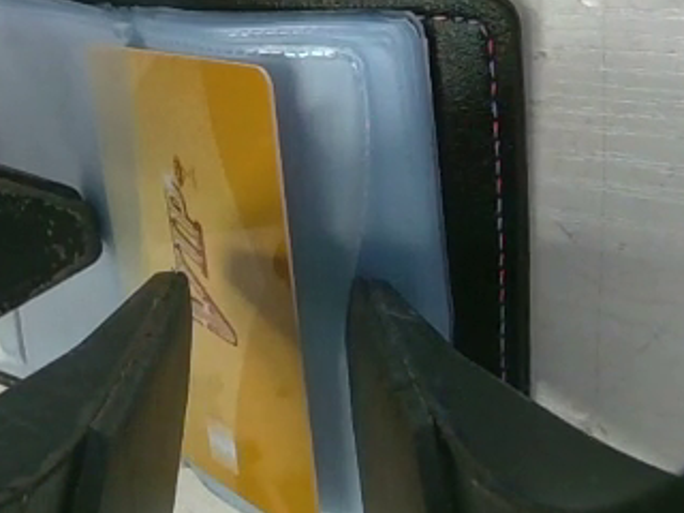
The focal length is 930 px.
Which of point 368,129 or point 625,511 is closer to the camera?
point 625,511

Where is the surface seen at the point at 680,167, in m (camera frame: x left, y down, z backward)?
(-0.044, -0.012, -0.123)

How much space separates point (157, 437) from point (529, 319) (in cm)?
6.2

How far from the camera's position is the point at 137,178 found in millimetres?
169

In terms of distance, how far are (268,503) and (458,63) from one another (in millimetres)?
93

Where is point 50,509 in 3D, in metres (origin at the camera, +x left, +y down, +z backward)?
(0.020, 0.017, -0.063)

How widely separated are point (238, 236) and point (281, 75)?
0.102 ft

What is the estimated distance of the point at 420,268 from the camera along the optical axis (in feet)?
0.465

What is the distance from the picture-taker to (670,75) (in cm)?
11.9

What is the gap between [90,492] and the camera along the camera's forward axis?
7.2 centimetres

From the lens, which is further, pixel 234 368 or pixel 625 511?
pixel 234 368

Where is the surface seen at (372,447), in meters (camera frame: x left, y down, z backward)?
(-0.004, 0.023, -0.115)

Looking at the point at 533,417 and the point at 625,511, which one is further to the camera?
the point at 533,417

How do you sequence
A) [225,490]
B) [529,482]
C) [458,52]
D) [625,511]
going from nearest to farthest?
[625,511]
[529,482]
[458,52]
[225,490]

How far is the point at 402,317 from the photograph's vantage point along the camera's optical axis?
124 millimetres

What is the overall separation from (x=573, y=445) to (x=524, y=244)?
60 mm

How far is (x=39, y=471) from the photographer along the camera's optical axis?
0.237 ft

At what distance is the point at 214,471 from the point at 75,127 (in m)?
0.073

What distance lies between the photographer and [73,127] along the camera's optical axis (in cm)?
17.8

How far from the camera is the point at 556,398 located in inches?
5.84

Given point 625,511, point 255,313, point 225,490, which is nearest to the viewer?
point 625,511

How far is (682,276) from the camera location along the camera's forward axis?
0.423ft

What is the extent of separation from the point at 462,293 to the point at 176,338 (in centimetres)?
4.4
